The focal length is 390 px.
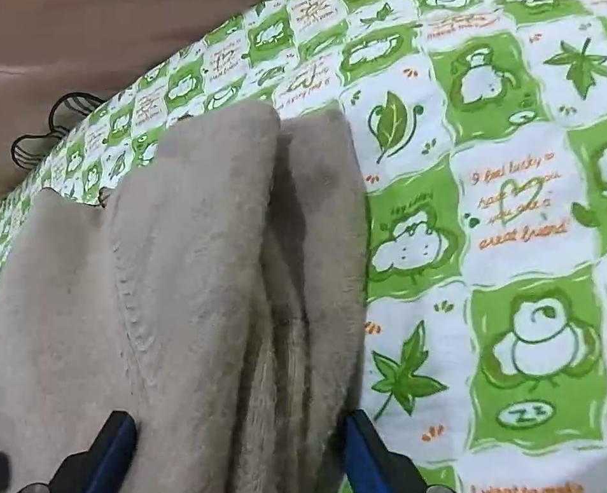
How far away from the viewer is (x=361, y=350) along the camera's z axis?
0.12 meters

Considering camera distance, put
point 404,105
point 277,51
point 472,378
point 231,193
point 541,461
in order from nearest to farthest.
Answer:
point 541,461
point 472,378
point 231,193
point 404,105
point 277,51

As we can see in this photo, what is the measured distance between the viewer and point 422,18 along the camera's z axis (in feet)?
0.56

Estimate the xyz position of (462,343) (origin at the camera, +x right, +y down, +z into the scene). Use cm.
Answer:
(4.6, 2.5, 10.2)

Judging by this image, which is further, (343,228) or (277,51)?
(277,51)

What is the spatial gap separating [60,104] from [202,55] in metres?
0.21

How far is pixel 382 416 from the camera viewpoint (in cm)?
10.4

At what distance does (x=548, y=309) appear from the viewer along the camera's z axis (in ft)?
0.30

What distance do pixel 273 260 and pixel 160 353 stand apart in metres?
0.04

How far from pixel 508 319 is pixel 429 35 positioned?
137 millimetres

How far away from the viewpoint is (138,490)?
0.07 metres

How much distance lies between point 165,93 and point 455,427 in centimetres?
32.0

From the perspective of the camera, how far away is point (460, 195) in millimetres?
125

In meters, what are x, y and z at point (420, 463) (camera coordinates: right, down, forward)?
(0.034, 0.056, 0.091)

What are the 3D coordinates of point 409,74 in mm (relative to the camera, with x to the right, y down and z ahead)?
(49, -78, 158)

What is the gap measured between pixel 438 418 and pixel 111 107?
1.277ft

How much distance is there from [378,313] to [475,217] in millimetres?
45

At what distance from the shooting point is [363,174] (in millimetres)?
153

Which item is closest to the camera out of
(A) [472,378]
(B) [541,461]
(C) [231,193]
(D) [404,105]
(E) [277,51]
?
(B) [541,461]

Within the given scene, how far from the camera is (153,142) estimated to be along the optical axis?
0.968ft

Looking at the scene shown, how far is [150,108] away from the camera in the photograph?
1.012 ft

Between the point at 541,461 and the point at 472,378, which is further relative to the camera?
the point at 472,378

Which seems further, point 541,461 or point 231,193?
point 231,193
